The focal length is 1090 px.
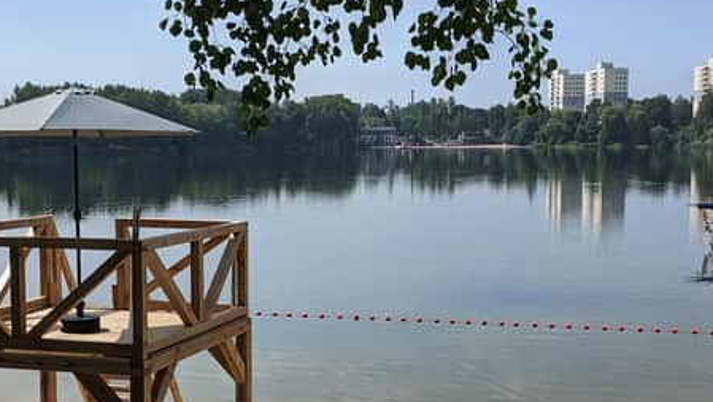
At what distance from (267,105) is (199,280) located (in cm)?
478

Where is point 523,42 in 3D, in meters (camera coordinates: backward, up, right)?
(-6.46, 0.93, 0.98)

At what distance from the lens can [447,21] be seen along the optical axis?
20.5 ft

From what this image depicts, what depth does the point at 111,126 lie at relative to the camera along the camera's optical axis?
10429 mm

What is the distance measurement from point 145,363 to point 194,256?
1.49 metres

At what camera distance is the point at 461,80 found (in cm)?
639

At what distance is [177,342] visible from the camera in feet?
32.4

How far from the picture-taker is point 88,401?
1360cm

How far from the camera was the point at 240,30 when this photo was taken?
6101 millimetres

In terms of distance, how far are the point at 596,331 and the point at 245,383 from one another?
2001 centimetres

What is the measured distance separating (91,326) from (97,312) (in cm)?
126

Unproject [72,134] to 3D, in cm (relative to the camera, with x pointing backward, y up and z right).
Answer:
(-1048, 64, -274)

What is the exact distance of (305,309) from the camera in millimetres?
33806

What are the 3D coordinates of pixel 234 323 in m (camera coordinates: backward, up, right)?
(-11.19, -1.26, -1.27)

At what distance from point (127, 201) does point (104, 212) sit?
1032cm

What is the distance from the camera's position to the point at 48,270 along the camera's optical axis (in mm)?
11829

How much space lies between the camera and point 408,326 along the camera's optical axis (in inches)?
1214

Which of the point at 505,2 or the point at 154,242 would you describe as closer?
the point at 505,2

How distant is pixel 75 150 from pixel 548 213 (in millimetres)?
60946
